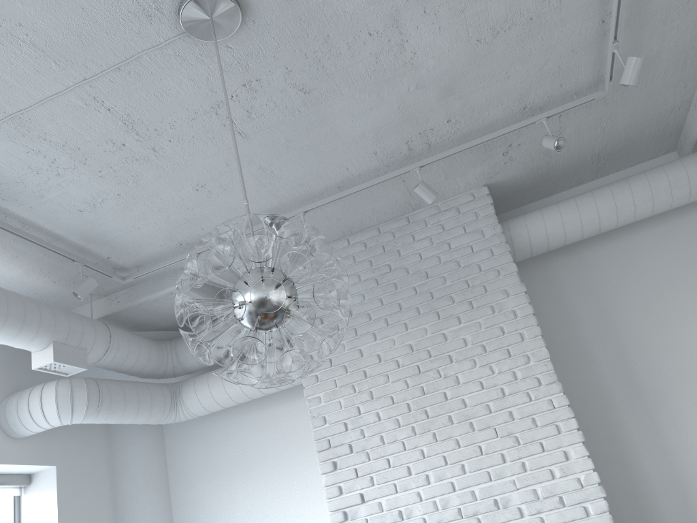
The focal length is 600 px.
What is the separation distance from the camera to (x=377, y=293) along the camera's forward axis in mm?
4290

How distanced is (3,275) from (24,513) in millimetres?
1752

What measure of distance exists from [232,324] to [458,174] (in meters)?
2.63

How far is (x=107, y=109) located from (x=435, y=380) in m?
2.54

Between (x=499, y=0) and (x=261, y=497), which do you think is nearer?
(x=499, y=0)

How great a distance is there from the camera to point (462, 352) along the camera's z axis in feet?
13.0

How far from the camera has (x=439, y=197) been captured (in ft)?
14.2

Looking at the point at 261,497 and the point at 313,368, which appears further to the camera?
the point at 261,497

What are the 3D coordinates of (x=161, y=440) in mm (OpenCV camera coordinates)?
(-1578, 1515, 5098)

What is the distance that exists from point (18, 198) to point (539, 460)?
3299mm

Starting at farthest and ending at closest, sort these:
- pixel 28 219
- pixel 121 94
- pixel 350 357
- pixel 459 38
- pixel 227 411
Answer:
pixel 227 411
pixel 350 357
pixel 28 219
pixel 459 38
pixel 121 94

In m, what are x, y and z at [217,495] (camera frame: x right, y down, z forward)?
(-1.05, 1.87, 4.82)

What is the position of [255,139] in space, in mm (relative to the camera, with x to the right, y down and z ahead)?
(-499, -656, 3239)

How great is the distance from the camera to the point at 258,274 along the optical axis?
73.2 inches

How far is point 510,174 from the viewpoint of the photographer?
14.0 feet

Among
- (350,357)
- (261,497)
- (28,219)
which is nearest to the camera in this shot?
(28,219)

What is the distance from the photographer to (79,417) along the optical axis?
13.3ft

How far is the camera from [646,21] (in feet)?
10.2

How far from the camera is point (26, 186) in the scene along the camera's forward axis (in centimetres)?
314

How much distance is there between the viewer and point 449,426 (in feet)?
12.6

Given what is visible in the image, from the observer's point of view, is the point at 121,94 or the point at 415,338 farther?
the point at 415,338

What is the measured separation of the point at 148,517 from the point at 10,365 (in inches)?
62.3

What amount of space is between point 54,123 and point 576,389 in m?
3.62
